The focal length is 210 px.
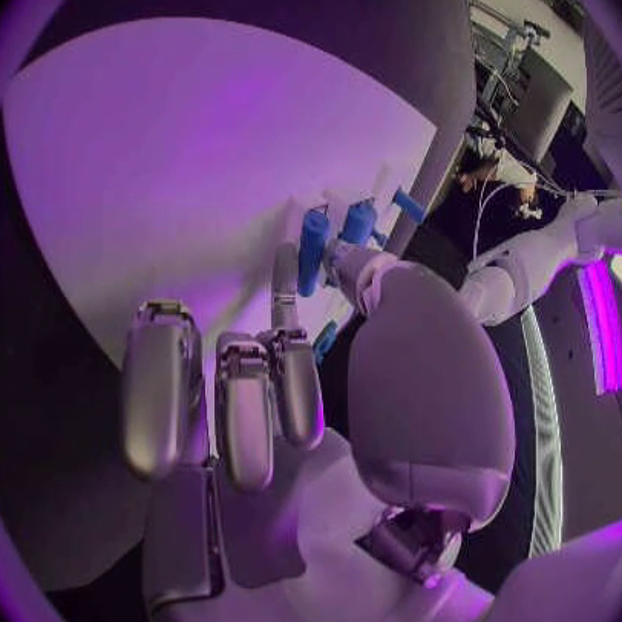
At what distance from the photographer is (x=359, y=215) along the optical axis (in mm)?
131

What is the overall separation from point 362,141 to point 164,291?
0.473 feet

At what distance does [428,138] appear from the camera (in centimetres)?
22.6

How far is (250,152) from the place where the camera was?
0.075 meters

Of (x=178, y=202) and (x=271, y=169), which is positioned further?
(x=271, y=169)

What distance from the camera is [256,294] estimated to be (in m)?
0.138

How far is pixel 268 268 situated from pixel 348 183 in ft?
0.264

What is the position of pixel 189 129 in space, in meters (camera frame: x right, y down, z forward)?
(-0.041, -0.048, 0.052)

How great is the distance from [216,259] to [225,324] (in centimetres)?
4.3

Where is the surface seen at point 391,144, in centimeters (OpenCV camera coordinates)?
(7.4, -12.4, 15.9)

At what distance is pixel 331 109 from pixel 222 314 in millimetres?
114

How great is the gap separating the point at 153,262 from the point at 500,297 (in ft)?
1.495

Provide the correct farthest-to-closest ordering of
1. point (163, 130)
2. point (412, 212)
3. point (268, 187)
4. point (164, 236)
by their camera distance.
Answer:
point (412, 212)
point (268, 187)
point (164, 236)
point (163, 130)

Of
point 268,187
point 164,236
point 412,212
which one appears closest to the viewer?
point 164,236

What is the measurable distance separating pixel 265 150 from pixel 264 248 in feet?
0.156

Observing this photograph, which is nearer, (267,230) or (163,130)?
(163,130)

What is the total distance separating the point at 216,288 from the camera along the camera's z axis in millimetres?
105

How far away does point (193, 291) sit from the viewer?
9.3cm

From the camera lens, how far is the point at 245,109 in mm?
62

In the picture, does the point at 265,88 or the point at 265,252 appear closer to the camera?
the point at 265,88

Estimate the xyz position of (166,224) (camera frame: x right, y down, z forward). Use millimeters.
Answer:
(-55, -26, 64)

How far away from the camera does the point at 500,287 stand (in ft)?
0.914

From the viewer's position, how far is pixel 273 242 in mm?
122
